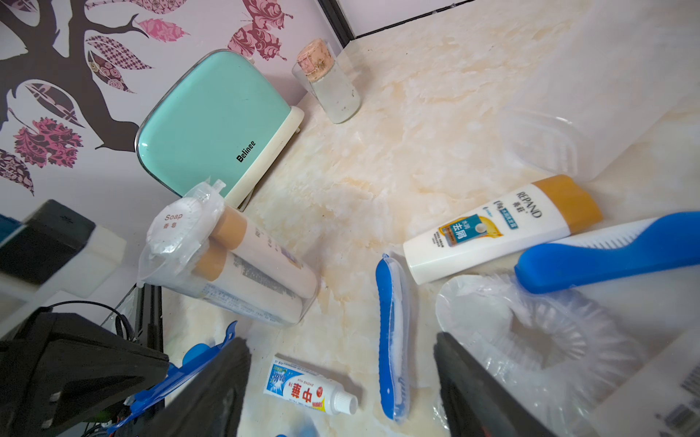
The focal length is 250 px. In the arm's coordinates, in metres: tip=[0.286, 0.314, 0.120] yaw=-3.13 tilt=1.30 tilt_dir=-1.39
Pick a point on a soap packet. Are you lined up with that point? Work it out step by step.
Soap packet: pixel (178, 230)
Where the gripper would land, going straight down: (431, 400)
Error right in the picture ≈ -0.109 m
Error up in the picture ≈ 0.078 m
Picture right, in the arm's axes = (cos(yaw), sin(yaw)) = (cos(-3.13), sin(-3.13)) = (-1.000, -0.012)
Picture up, in the arm's axes = (-sin(yaw), cos(yaw)) = (0.012, -1.000)
Move = error right × picture right + error up × picture up = -0.109 × (-1.000, -0.012) + 0.078 × (0.012, -1.000) = (0.110, -0.077) m
Goal = tip + move = (0.286, 0.314) + (0.110, -0.077) = (0.396, 0.237) m
Length of the move = √(0.110² + (-0.077)²) = 0.134 m
Lined up (within 0.02 m)? 0.134 ≥ 0.02, so no
